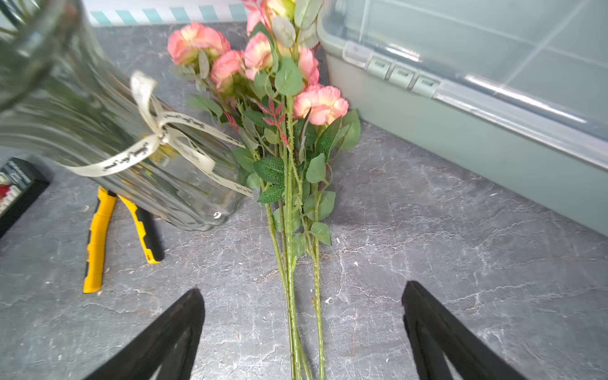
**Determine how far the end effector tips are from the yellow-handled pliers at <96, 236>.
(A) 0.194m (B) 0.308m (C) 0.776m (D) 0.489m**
B

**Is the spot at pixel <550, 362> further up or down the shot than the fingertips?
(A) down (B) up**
A

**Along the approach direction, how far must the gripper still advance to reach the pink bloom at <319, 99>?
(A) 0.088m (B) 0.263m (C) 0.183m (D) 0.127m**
C

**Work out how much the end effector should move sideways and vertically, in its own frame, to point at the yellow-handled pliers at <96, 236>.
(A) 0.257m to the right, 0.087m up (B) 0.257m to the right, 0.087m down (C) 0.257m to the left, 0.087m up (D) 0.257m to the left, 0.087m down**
D

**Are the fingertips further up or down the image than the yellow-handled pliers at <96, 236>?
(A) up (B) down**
B

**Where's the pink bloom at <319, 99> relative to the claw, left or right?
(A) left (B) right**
B

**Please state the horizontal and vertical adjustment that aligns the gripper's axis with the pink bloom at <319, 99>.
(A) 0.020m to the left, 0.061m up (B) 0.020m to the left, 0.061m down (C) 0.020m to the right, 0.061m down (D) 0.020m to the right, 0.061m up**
D

